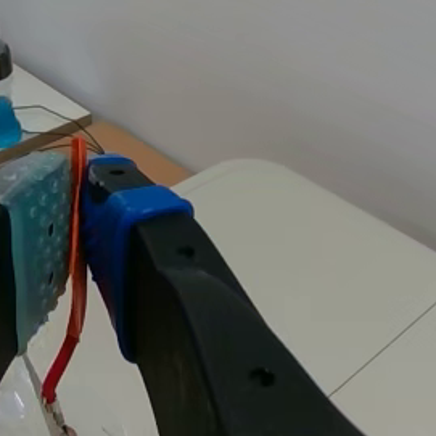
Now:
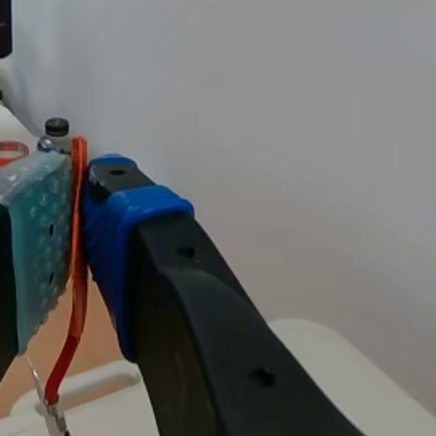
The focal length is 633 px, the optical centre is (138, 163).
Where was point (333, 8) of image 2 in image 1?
out of view
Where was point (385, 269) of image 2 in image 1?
[318, 105]
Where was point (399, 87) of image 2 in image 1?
out of view
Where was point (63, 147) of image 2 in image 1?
out of view
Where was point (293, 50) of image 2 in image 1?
out of view
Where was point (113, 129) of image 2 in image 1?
[44, 30]
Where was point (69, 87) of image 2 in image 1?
out of view
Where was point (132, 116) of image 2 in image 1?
[60, 13]
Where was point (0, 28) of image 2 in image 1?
out of view
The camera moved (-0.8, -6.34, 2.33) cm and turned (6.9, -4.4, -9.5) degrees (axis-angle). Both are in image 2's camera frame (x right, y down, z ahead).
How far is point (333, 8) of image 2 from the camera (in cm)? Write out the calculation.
Match in image 1: out of view, so can't triangulate
Estimated depth ≈ 75.5 cm
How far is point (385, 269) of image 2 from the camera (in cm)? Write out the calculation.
Match in image 1: (318, 105)
Lens distortion: small
Corrected for the turn = (318, 105) rotated by (-6.9, 4.4, 9.5) degrees = (372, 216)
Shift in y = 216 - 269 = -53 px
Pixels from centre = 216 - 163 = 53 px
Depth = (focal length · move down - pixels from centre · move ahead) / shift = (633 · (-6.34) - 53 · 2.33) / (-53) = (-4013.22 - 123.49) / (-53) = -4136.71 / (-53) = 78.1 cm
